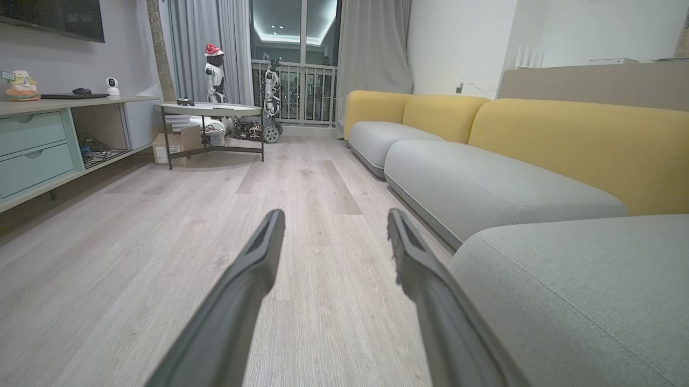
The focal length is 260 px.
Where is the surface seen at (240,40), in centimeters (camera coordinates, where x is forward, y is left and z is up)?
(329.0, 128.3, 182.2)

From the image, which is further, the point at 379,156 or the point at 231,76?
the point at 231,76

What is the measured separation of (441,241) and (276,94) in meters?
2.726

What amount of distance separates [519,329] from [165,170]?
2.236m

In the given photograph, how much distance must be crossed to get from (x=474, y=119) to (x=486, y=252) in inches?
62.62

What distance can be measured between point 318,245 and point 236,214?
504 mm

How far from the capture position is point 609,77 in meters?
1.266

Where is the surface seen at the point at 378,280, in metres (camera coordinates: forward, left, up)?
(0.940, -0.126, -0.343)

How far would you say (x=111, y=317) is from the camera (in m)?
0.703

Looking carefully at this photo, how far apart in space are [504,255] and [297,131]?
11.628 feet

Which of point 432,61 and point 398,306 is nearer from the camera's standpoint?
point 398,306

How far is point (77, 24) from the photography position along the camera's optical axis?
1.529m

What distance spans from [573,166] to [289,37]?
11.942 ft

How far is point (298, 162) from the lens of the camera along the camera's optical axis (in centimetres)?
237.7

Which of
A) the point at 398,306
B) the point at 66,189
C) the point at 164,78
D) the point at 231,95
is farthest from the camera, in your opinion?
the point at 231,95

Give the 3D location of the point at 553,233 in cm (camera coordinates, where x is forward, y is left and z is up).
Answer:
(57.7, -47.3, -10.9)

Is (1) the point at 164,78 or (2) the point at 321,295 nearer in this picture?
(2) the point at 321,295

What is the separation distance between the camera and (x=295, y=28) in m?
3.622

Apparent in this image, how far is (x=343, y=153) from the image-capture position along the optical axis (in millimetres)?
2833

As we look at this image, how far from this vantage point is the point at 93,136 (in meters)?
1.632

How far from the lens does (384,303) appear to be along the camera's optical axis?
835mm

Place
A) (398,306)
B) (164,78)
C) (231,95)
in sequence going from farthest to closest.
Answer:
(231,95) → (164,78) → (398,306)

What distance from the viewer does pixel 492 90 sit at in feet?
6.894
